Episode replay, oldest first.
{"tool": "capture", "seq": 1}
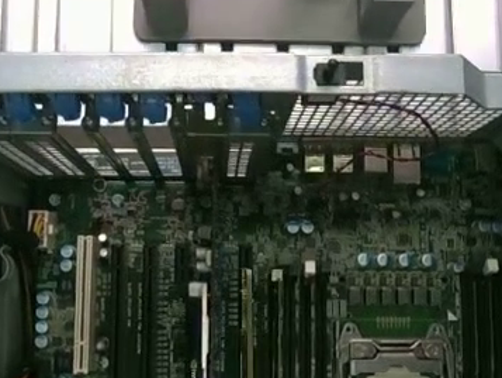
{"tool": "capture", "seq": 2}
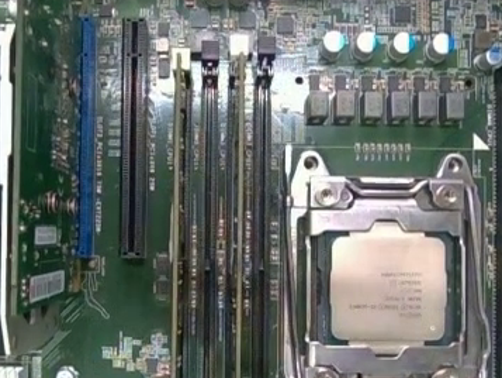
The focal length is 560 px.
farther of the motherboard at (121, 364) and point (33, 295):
motherboard at (121, 364)
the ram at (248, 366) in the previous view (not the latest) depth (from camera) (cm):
35
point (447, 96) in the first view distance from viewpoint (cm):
23
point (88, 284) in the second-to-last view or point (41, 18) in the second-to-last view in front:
point (88, 284) in the second-to-last view
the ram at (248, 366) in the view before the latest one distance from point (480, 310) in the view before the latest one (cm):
15
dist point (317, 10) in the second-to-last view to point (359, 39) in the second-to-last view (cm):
4
